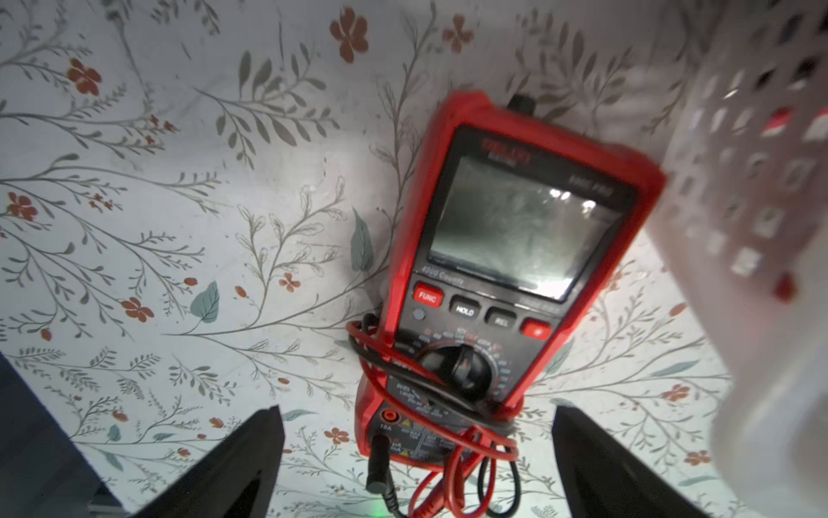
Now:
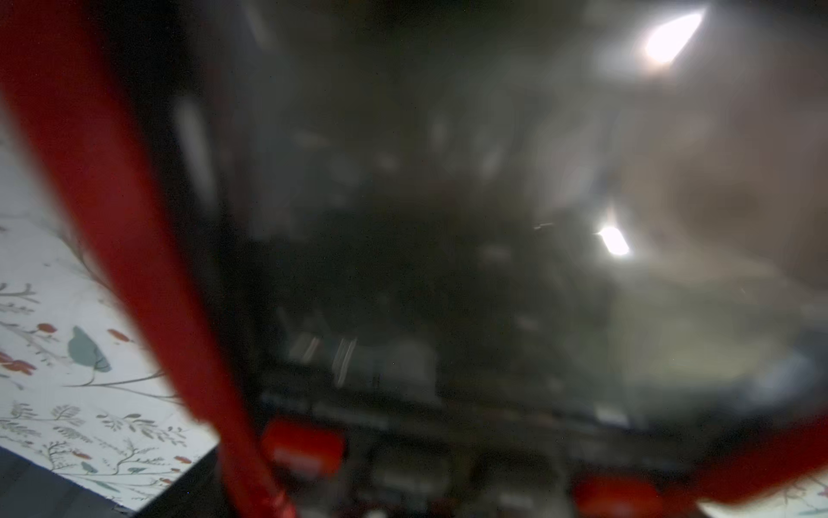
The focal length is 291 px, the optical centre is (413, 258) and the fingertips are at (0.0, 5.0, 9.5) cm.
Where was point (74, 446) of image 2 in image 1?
[120, 404]
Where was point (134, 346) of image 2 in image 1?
[247, 301]
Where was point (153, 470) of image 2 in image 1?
[179, 437]
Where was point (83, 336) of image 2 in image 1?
[213, 290]
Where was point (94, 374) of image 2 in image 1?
[197, 325]
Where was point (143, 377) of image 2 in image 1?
[236, 330]
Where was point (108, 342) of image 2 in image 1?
[229, 296]
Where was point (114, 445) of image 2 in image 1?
[162, 402]
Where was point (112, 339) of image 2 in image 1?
[233, 294]
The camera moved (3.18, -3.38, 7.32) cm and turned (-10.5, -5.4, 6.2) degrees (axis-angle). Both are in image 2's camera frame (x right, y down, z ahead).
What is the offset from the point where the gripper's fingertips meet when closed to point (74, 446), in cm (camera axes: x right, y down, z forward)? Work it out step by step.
Same point in image 1: (120, 404)
Lens distortion: small
Without the rotation = (120, 404) rotated by (10.5, 5.4, -6.2) degrees = (201, 358)
Parallax in x = 201 - 74 = 127 px
Pixels from centre = 201 - 413 = -212 px
Depth = (focal length * move right - pixels from centre * move ahead) / parallax = (291 * 3.18 - (-212) * 7.32) / 127 = (925.38 - (-1551.84)) / 127 = 2477.22 / 127 = 19.5 cm
Right of the camera ≈ -22.8 cm
Down from the camera ≈ 11.9 cm
Offset = (right, down, depth) - fingertips = (-22.8, 11.9, 19.5) - (0.0, 5.0, 9.5) = (-22.8, 6.9, 10.0) cm
Between the fingers? no
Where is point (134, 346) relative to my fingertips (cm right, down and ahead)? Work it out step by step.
Same point in image 1: (247, 301)
Lens distortion: small
Without the rotation = (247, 301) rotated by (10.5, 5.4, -6.2) degrees = (286, 262)
Parallax in x = 286 - 134 = 152 px
Pixels from centre = 286 - 413 = -127 px
Depth = (focal length * move right - pixels from centre * move ahead) / parallax = (291 * 3.18 - (-127) * 7.32) / 152 = (925.38 - (-929.64)) / 152 = 1855.02 / 152 = 12.2 cm
Right of the camera ≈ -11.7 cm
Down from the camera ≈ 3.5 cm
Offset = (right, down, depth) - fingertips = (-11.7, 3.5, 12.2) - (0.0, 5.0, 9.5) = (-11.7, -1.5, 2.7) cm
Between the fingers? no
